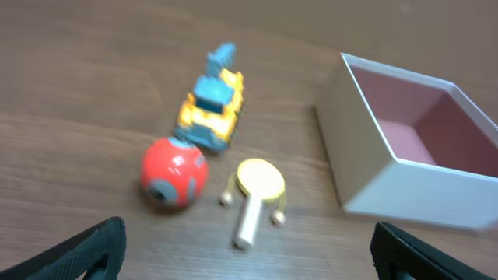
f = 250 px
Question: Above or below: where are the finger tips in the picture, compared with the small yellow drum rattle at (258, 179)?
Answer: below

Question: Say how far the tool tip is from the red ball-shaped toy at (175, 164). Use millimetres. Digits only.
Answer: 122

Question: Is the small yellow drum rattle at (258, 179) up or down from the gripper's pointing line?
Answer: down

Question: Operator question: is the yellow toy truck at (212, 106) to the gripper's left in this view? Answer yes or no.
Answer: yes

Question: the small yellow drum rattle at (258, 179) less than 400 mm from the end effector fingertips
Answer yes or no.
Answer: yes

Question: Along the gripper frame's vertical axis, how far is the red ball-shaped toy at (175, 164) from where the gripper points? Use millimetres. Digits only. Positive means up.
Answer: -33

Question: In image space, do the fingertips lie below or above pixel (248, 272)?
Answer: above

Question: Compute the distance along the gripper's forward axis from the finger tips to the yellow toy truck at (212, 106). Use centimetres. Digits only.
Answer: 17.9

